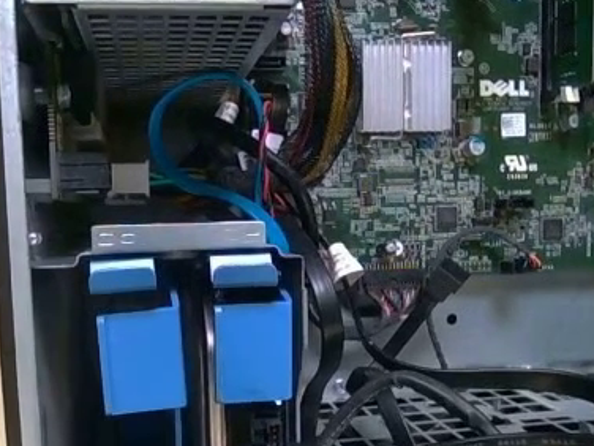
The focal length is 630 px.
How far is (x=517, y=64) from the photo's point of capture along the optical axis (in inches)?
12.80

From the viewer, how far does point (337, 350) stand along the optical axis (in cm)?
19.9

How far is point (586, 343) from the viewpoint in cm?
35.3

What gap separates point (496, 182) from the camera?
1.064 ft

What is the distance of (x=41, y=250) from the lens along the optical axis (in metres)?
0.155

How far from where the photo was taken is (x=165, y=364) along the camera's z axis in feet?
0.505

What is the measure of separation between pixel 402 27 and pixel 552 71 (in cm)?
7.7

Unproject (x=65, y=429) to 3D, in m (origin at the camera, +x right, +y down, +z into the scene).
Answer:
(-0.074, 0.066, 0.189)

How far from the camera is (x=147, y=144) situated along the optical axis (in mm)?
224

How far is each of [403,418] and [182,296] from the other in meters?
0.122

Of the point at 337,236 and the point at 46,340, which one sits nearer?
the point at 46,340

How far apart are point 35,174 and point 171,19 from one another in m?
0.051

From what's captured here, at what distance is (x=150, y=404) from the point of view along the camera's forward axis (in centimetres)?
15.3

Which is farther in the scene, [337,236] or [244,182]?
[337,236]

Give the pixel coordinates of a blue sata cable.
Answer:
[157, 136]

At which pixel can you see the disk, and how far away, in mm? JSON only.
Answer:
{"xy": [248, 339], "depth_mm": 159}

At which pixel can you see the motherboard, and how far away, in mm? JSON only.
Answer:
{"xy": [509, 95], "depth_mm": 324}

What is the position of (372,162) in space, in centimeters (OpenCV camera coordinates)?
(3.5, -2.9, 30.8)

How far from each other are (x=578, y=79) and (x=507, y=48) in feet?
0.121

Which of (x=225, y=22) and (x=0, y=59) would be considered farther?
(x=225, y=22)
